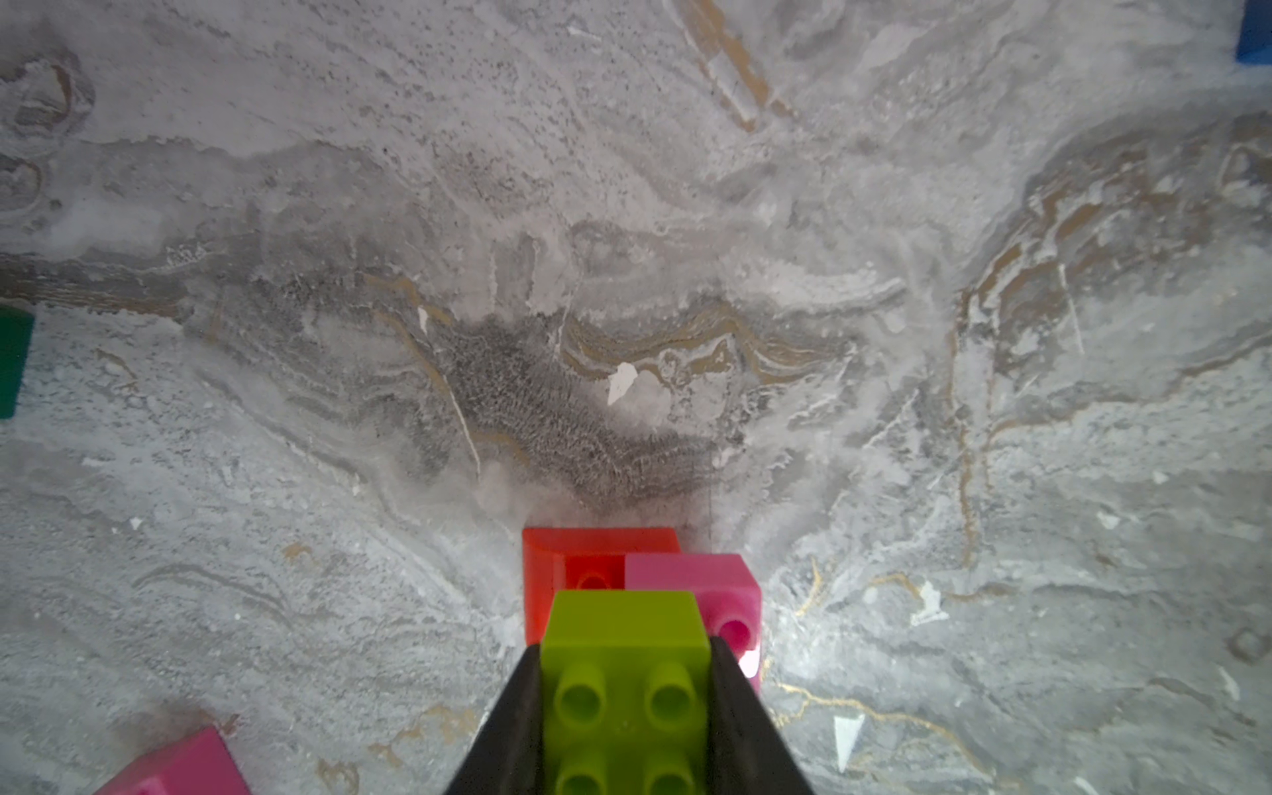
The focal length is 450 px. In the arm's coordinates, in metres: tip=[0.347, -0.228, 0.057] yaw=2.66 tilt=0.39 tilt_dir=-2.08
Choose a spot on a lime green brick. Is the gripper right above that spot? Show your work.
Lime green brick: at (624, 618)
Where the gripper would land: (625, 659)
Gap right in the image ≈ 0.000 m
Gap up in the image ≈ 0.016 m
Image right, in the arm's axes = (cos(yaw), sin(yaw)) = (cos(2.66), sin(2.66)) = (-0.886, 0.463)
Image up, in the arm's axes = (-sin(yaw), cos(yaw)) = (-0.463, -0.886)
Move = gap right * image right + gap up * image up = 0.000 * (-0.886, 0.463) + 0.016 * (-0.463, -0.886) = (-0.007, -0.014) m
Target = tip + move = (0.347, -0.228) + (-0.007, -0.014) = (0.340, -0.242) m
Distance to move = sqrt((-0.007)^2 + (-0.014)^2) = 0.016 m
Lined up (within 0.02 m)? 0.016 < 0.02, so yes
